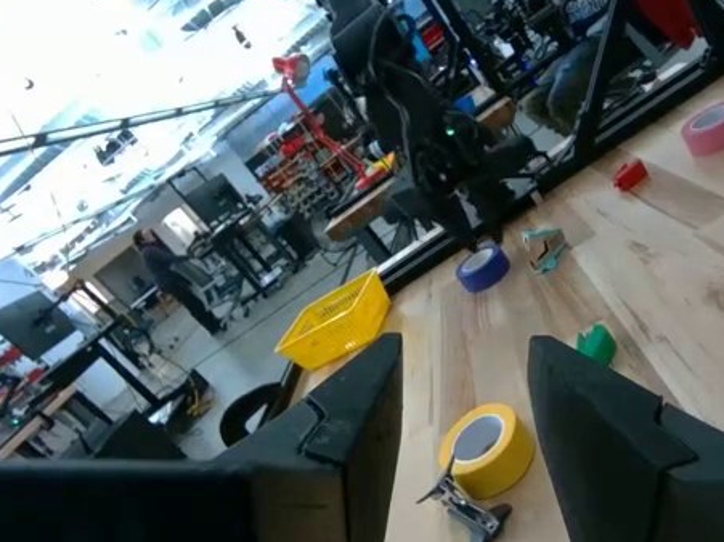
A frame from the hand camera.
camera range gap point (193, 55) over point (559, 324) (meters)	3.887
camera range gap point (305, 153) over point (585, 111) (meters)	3.819
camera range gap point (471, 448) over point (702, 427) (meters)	0.282
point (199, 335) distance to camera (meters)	4.497
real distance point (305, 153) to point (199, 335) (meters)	1.759
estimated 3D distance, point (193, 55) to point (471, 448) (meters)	4.591
